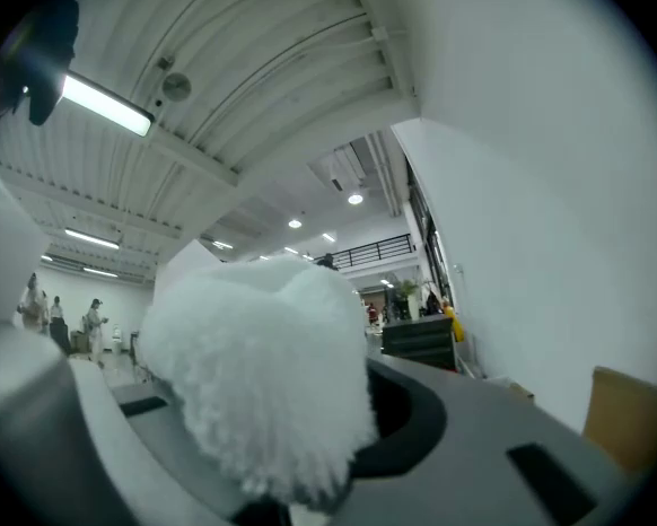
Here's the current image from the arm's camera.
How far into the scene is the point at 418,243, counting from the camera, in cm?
505.6 cm
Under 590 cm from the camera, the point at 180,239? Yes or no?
yes
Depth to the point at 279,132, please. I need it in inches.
54.3 in
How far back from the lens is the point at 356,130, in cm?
121.1 cm
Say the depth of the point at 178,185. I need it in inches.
64.8 in
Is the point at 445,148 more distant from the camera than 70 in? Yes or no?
no
